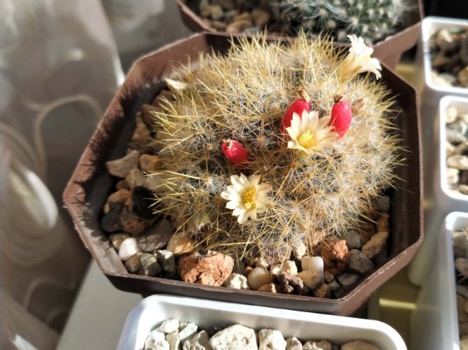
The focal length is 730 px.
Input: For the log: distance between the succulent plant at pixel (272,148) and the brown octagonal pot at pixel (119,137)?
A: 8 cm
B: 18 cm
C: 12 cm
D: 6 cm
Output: A
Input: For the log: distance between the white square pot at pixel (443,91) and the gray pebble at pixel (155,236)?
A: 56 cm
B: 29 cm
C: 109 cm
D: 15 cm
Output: D
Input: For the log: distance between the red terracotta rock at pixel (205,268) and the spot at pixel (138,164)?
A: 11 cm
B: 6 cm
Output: B
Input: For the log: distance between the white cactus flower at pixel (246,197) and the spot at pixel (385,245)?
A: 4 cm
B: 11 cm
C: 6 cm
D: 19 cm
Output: C
